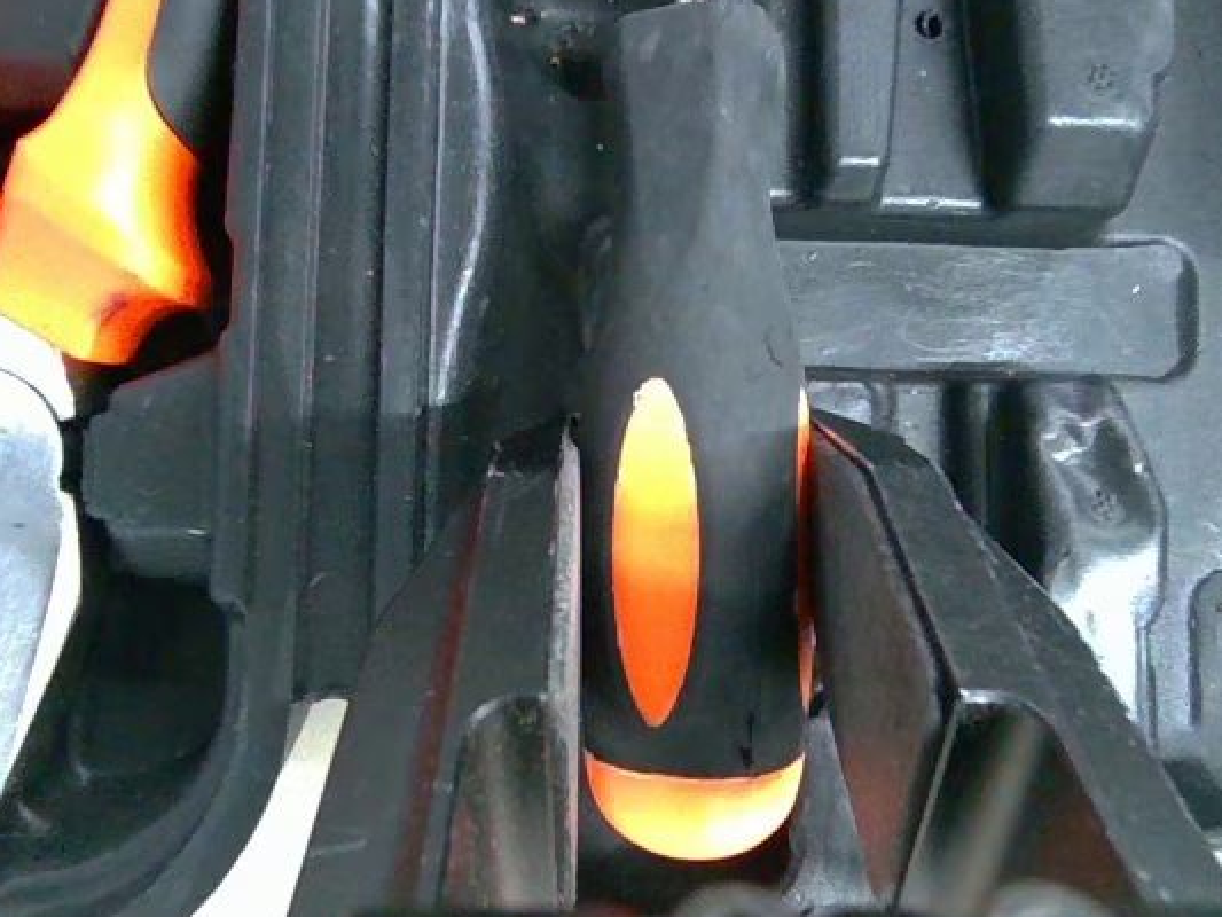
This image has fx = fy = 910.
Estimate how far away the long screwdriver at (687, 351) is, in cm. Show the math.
True size ≈ 2.0 cm
Opposite edges: (590, 351), (796, 351)
Size in pixels = 796 - 590 = 206 px
Distance = focal length × true size / size in pixels = 910 × 2.0 / 206 = 8.8 cm
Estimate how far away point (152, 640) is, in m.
0.097
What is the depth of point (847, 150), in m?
0.103
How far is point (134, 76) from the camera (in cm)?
9.2
